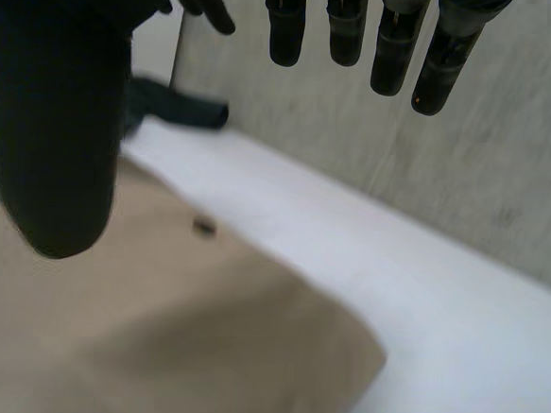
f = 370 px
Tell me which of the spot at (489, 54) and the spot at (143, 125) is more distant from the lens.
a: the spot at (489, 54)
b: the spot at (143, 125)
b: the spot at (143, 125)
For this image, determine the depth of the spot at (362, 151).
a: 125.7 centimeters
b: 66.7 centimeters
b: 66.7 centimeters
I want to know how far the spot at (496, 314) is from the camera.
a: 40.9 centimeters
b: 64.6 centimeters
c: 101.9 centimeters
a: 40.9 centimeters
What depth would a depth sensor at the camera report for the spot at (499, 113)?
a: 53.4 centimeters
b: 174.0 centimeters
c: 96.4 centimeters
a: 53.4 centimeters
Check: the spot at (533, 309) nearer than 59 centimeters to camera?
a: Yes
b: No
a: Yes
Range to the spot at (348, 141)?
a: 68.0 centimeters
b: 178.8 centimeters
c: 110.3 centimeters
a: 68.0 centimeters
